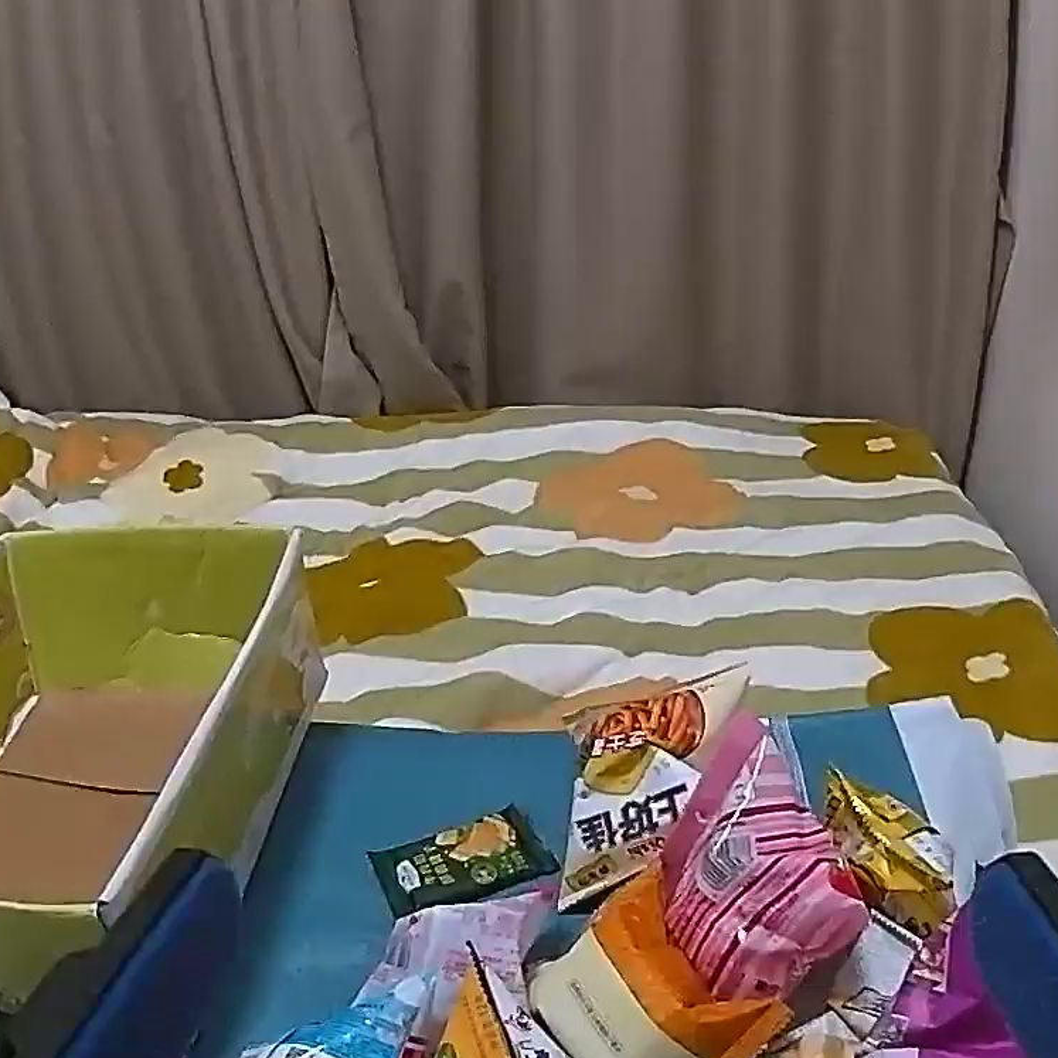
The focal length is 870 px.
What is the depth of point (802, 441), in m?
1.34
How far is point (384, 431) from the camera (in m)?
1.35
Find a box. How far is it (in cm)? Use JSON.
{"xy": [97, 706], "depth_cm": 55.3}
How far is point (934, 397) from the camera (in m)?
1.45
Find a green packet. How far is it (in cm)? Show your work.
Location: (490, 851)
Edge pixels: (383, 888), (537, 838)
Size in the image = √((537 - 383)² + (888 - 838)²) = 162 px
Physical size ≈ 9.0 cm
Depth = focal length · physical size / size in the image = 870 · 9.0 / 162 = 48.3 cm
